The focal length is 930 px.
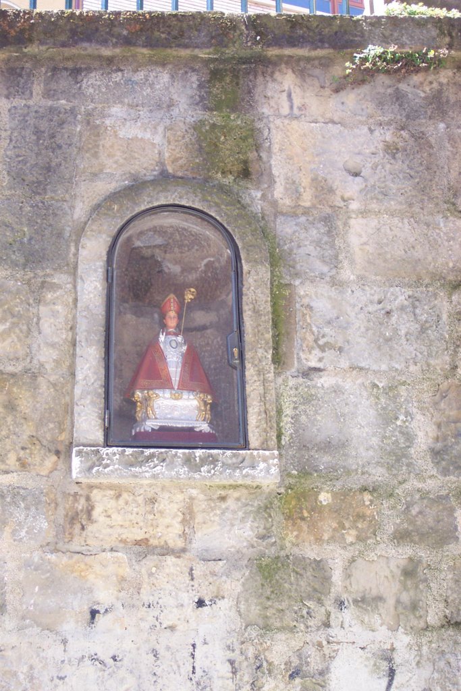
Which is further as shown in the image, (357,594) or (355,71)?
(355,71)

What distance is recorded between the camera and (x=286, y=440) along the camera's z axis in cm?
397

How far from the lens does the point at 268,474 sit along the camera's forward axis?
3.80 m

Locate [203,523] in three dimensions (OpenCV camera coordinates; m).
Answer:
(-0.11, 0.73, 3.80)

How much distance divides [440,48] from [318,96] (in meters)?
0.67

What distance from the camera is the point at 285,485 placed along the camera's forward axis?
3910mm

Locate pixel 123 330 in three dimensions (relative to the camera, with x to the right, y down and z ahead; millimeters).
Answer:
(-482, -68, 4172)

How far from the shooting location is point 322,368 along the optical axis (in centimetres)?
410

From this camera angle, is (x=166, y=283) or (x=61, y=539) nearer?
(x=61, y=539)

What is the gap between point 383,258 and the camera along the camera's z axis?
14.1 feet

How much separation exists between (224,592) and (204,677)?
328 millimetres

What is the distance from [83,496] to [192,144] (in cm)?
173

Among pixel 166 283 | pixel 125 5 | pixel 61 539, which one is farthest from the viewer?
pixel 125 5

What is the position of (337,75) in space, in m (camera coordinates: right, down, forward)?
(0.53, -1.34, 4.60)

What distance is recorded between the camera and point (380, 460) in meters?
4.01

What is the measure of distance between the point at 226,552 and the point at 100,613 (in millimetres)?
555

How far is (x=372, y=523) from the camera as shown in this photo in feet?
12.8

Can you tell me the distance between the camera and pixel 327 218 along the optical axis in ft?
14.3

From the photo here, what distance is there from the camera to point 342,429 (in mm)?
4027

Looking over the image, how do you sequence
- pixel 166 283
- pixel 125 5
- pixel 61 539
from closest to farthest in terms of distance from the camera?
pixel 61 539, pixel 166 283, pixel 125 5

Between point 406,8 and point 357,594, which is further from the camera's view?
point 406,8

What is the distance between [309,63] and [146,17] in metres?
0.83

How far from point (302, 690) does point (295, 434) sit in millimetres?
1034
